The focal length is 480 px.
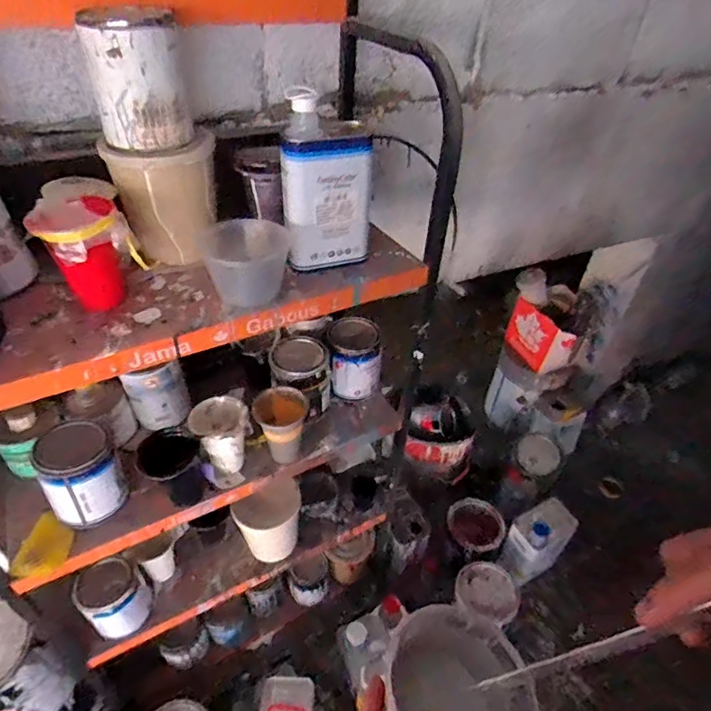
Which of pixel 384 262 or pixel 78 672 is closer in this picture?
pixel 384 262

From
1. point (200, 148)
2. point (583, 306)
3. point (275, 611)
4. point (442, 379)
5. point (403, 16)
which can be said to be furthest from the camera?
point (442, 379)

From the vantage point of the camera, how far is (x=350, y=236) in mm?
661

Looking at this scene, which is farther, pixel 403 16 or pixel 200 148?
pixel 403 16

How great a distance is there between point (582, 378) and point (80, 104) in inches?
66.51

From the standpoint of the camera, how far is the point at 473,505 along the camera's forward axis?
1.391 m

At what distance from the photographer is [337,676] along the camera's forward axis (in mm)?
1224

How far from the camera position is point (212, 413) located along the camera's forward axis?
30.87 inches

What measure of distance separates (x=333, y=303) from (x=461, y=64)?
54.9 centimetres

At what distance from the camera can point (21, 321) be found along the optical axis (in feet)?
1.843

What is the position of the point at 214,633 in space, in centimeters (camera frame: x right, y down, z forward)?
(-33.5, 66.2, 115.1)

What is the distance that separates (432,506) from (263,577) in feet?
1.880

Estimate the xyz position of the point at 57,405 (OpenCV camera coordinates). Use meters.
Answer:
(-0.481, 0.081, 0.780)

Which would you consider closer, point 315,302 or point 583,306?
point 315,302

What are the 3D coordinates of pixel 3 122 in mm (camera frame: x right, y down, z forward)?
(-474, -314, 650)

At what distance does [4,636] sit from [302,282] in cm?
73.8

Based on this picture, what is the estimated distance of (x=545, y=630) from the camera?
4.338ft

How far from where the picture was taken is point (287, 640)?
1240 mm

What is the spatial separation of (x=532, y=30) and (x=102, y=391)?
3.330ft

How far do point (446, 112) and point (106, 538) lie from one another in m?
0.762

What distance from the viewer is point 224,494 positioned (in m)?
0.792

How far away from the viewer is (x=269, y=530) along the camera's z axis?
0.948 metres

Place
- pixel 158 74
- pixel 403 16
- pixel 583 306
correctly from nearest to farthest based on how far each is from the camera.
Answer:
pixel 158 74, pixel 403 16, pixel 583 306
